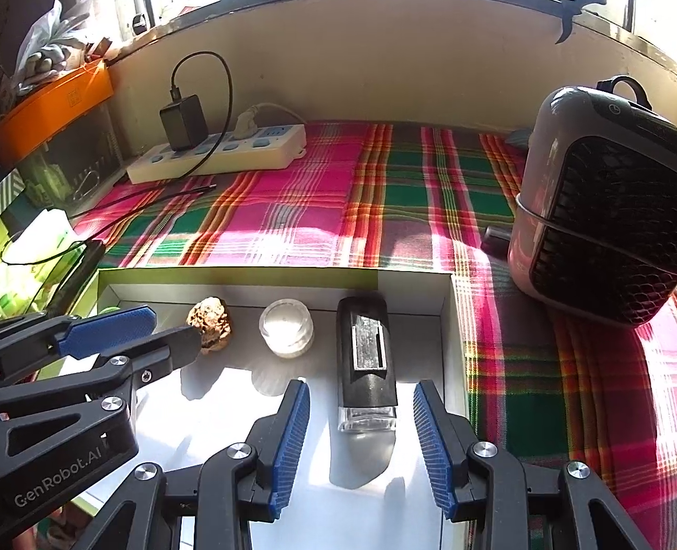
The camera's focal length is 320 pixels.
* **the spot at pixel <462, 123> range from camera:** 37.9 cm
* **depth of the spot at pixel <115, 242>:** 27.9 cm
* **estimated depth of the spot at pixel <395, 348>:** 16.3 cm
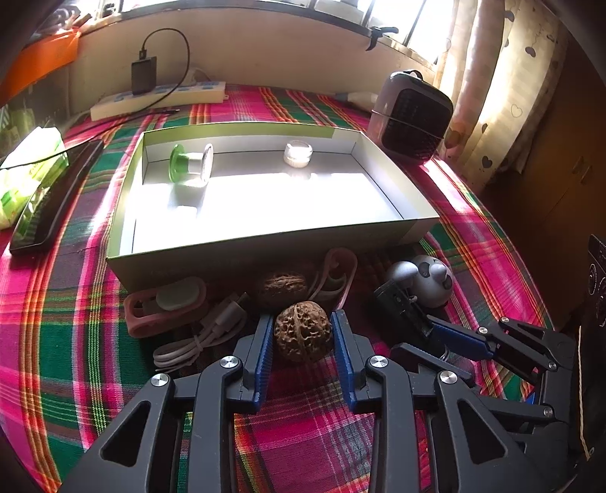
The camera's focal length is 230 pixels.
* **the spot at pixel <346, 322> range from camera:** 10.5 cm
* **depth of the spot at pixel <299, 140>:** 23.0 cm
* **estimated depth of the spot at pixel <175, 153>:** 15.0 cm
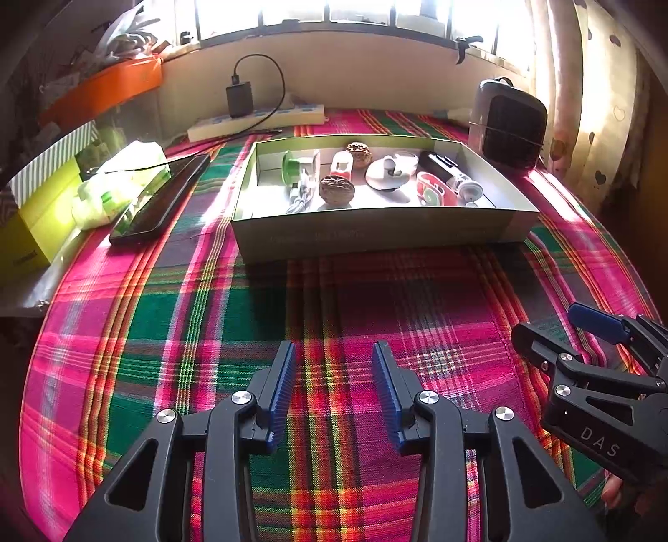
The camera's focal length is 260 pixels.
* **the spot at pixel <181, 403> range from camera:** 10.6 cm
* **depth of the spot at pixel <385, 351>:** 10.5 cm
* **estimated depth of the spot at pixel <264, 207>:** 20.5 cm
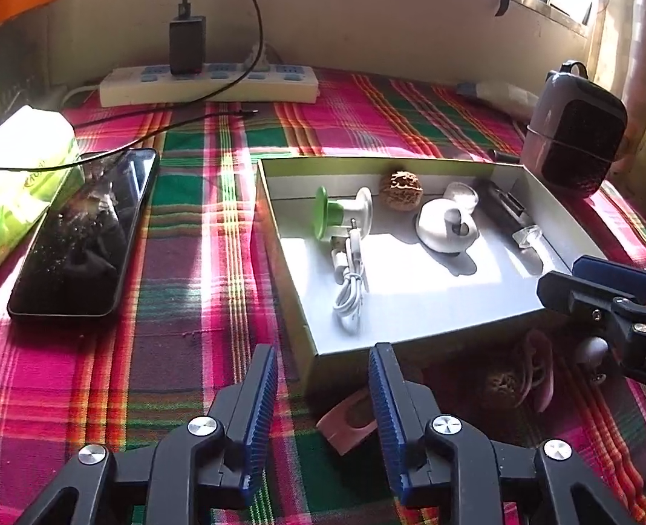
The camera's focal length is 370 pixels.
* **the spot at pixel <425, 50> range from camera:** 51.0 cm
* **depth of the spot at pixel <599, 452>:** 15.3 cm
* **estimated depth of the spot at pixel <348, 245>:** 21.8 cm
